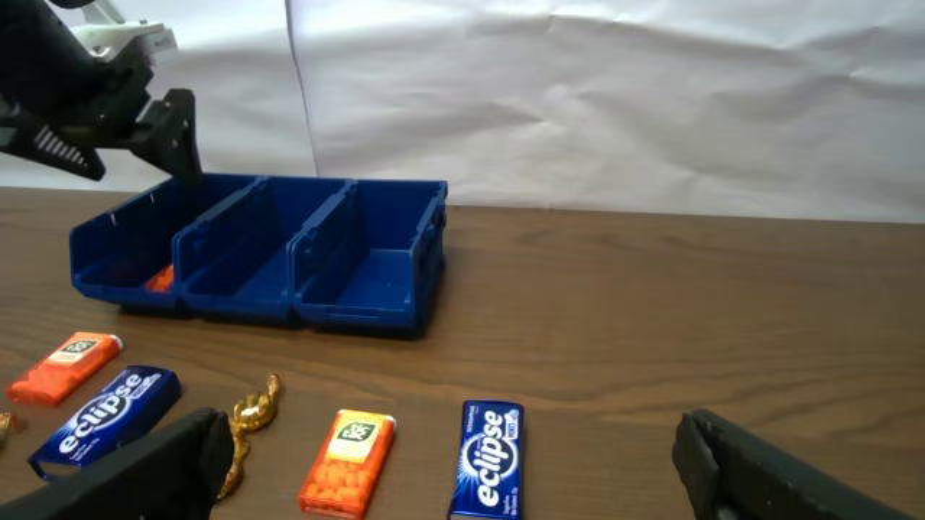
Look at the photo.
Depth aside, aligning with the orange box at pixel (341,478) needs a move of 68 millimeters to the left and 156 millimeters down.
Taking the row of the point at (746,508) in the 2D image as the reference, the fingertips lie above it.
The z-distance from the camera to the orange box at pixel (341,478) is 263 millimeters.
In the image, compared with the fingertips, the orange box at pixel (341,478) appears lower.
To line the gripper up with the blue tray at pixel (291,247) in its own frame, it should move 136 millimeters to the left and 89 millimeters down.
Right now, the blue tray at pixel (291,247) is 303 millimeters from the gripper tips.
